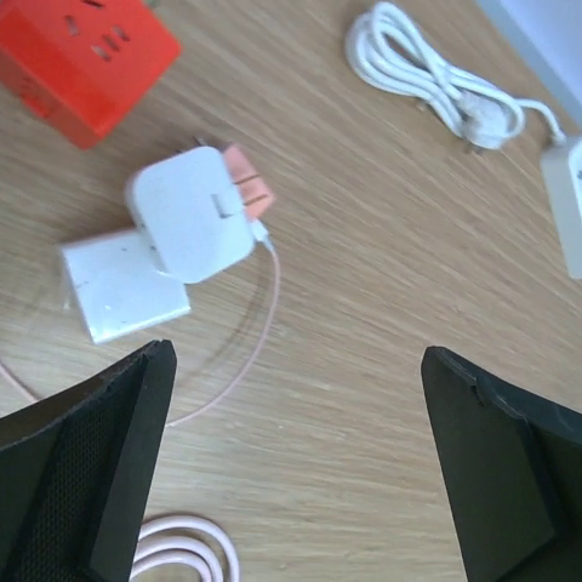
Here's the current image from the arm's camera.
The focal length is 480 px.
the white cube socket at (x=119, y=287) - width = 4.4 cm
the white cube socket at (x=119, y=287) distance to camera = 24.9 cm
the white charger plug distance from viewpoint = 24.9 cm
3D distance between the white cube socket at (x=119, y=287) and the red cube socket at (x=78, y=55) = 11.0 cm
